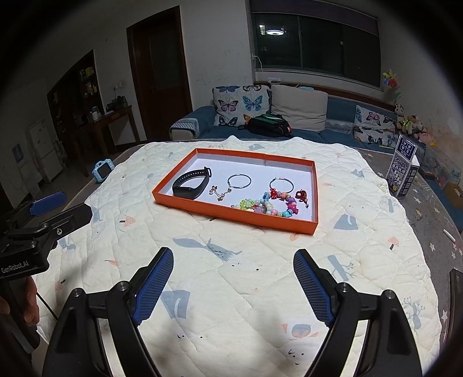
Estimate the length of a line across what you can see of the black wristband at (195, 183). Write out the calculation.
True span ≈ 7.8 cm
Edge pixels: (172, 191), (209, 179)
Span in pixels = √((209 − 172)² + (191 − 179)²) = 39 px
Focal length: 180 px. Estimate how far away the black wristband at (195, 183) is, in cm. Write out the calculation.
Depth = focal length × true span / span in pixels = 180 × 7.8 / 39 = 36.0 cm
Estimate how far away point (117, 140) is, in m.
2.523
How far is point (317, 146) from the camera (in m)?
0.484
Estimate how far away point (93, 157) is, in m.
2.591
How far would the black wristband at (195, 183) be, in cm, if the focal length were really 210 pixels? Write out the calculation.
Depth = focal length × true span / span in pixels = 210 × 7.8 / 39 = 42.0 cm
